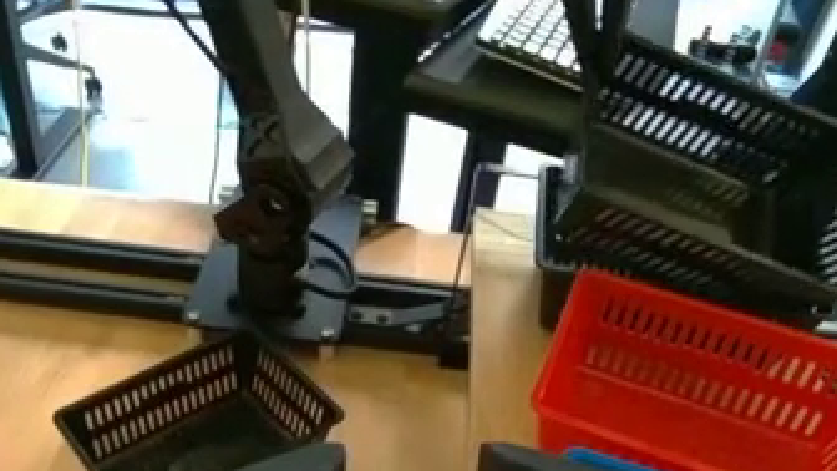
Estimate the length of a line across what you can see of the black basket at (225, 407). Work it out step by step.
True span ~ 16.6 cm
Edges: (80, 455), (306, 377)
Span in the image = sqrt((306 - 80)**2 + (455 - 377)**2) = 239 px
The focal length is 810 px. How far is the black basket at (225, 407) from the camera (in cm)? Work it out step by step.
Distance = focal length * true span / span in the image = 810 * 16.6 / 239 = 56.3 cm
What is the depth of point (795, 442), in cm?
42.4
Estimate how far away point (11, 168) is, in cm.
216.7
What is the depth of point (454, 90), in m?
0.93
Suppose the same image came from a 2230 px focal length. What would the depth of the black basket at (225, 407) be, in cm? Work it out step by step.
Distance = focal length * true span / span in the image = 2230 * 16.6 / 239 = 154.9 cm
